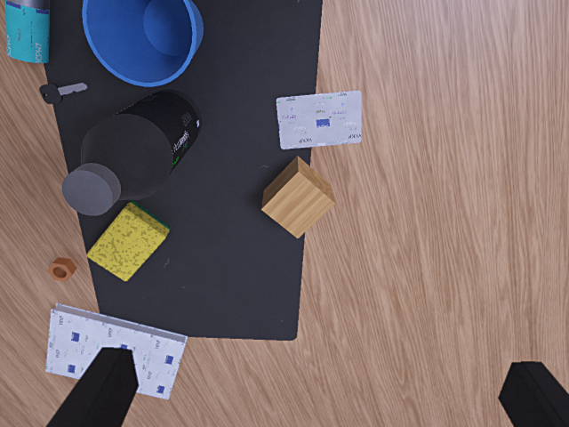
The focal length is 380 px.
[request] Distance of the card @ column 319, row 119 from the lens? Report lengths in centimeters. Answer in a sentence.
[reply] The range from the camera to the card @ column 319, row 119 is 39.9 cm.
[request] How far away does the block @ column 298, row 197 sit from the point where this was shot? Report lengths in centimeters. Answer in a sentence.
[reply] The block @ column 298, row 197 sits 38.6 cm from the camera.
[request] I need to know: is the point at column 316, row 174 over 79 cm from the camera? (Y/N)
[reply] N
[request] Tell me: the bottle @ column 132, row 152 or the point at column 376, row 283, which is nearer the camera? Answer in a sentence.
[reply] The bottle @ column 132, row 152 and the point at column 376, row 283 differ in depth, and the closer of them is the bottle @ column 132, row 152.
